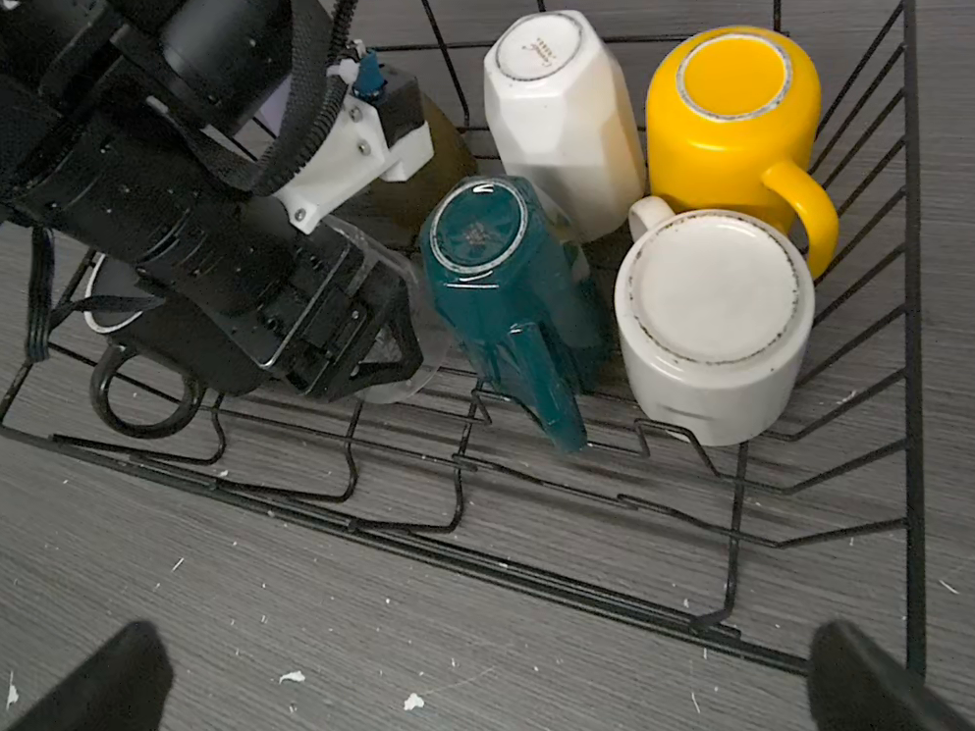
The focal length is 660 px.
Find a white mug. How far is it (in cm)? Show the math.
Position in the image: (712, 276)
Opposite edges: (690, 430), (731, 212)
Size in pixels = √((731 − 690)² + (430 − 212)²) = 222 px
Real size ≈ 9.4 cm
Distance from the camera = focal length × real size ÷ size in pixels = 660 × 9.4 ÷ 222 = 27.9 cm
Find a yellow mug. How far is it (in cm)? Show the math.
Position in the image: (738, 83)
Opposite edges: (649, 169), (812, 146)
Size in pixels = √((812 − 649)² + (169 − 146)²) = 165 px
Real size ≈ 7.5 cm
Distance from the camera = focal length × real size ÷ size in pixels = 660 × 7.5 ÷ 165 = 30.0 cm
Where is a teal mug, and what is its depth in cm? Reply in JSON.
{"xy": [509, 280], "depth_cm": 28.7}
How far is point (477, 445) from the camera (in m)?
0.399
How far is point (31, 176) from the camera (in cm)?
21.9
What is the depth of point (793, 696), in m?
0.297
